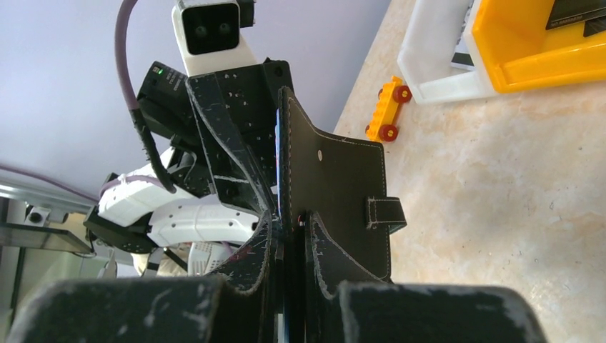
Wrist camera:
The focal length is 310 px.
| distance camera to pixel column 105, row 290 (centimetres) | 3 |
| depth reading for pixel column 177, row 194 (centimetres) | 41 |
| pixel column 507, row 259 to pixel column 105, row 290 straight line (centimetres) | 32 |
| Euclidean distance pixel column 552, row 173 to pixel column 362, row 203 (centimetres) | 19 |
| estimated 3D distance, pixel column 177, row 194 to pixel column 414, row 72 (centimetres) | 34 |
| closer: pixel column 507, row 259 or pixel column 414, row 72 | pixel column 507, row 259 |
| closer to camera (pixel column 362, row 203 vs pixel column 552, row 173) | pixel column 362, row 203 |
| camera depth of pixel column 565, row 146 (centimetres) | 25 |
